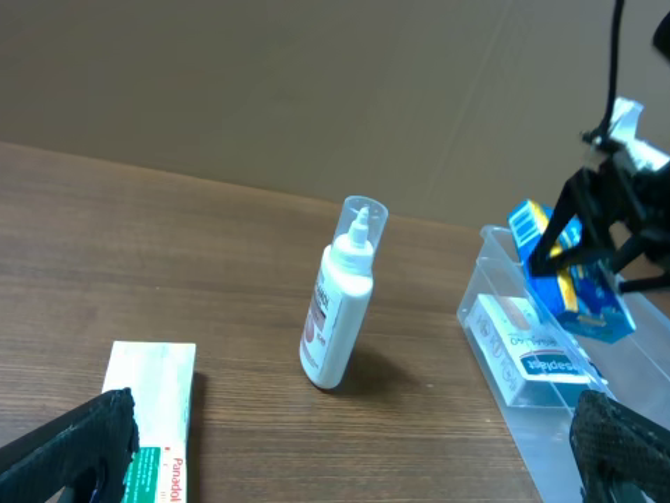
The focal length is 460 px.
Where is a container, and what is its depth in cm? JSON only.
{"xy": [667, 382], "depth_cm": 35.4}
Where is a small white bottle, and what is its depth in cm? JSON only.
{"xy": [345, 284], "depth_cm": 28.8}
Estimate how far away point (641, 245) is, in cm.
31.1
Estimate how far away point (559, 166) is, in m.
0.644
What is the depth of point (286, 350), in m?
0.357
